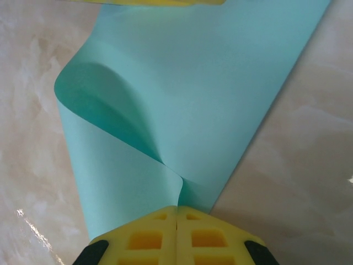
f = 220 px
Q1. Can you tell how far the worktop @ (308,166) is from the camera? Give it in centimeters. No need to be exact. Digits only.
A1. 7

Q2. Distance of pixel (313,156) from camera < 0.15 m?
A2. Yes

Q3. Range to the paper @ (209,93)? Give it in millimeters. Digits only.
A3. 85

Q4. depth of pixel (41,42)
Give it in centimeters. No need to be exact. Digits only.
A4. 13

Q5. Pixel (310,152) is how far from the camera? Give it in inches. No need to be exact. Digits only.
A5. 3

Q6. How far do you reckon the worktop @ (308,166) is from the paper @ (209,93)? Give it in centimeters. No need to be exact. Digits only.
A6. 4

